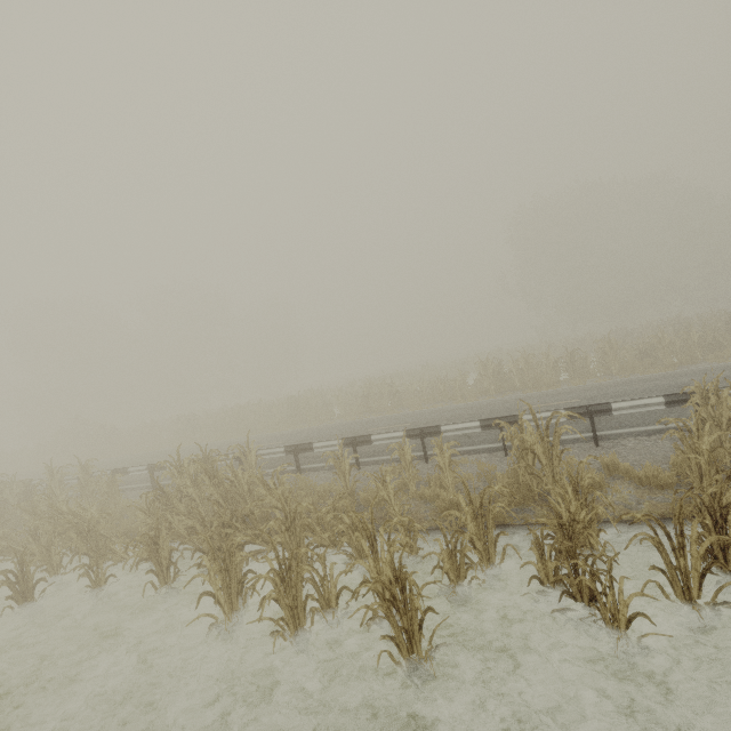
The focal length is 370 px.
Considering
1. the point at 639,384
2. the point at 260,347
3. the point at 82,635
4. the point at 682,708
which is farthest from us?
the point at 260,347

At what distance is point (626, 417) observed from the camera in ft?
31.2

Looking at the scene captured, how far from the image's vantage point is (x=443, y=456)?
752cm

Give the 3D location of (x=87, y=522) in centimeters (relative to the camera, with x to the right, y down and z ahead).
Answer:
(-621, 350, 816)

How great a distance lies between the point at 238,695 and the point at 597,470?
711cm

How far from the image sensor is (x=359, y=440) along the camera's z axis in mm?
10664

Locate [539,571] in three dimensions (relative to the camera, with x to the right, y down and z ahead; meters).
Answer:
(2.25, 2.66, 4.71)

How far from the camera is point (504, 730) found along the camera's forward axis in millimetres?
3646

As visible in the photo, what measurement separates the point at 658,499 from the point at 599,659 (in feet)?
9.51

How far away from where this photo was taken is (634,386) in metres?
12.5

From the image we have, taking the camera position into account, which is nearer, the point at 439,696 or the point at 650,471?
the point at 439,696

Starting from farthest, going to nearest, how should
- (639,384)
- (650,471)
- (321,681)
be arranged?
1. (639,384)
2. (650,471)
3. (321,681)

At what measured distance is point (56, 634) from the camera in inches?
274

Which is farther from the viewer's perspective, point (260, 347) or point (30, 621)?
point (260, 347)

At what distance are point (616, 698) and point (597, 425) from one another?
272 inches

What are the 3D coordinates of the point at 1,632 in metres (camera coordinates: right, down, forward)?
(-7.42, 5.44, 7.45)

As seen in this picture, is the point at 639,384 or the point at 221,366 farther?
the point at 221,366

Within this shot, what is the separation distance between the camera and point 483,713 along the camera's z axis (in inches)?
152
